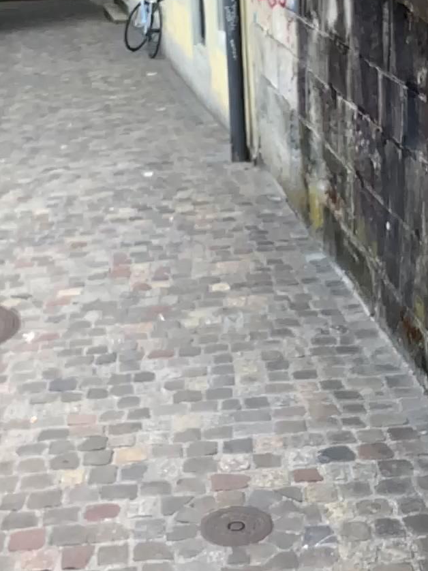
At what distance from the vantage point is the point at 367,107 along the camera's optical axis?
4052 mm

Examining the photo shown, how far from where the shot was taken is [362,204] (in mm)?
4329

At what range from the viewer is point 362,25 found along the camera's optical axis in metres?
4.05

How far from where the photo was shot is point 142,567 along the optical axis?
9.01 feet

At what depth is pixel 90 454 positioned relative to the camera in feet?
11.0

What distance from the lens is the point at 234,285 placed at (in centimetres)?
479

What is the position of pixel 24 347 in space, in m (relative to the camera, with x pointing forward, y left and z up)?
(4.26, 0.73, -0.24)

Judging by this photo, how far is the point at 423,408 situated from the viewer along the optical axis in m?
3.50

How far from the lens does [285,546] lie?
2.78 meters

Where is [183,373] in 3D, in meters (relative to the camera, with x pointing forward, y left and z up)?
(3.92, 0.11, -0.31)

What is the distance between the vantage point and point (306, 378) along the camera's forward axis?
381 cm
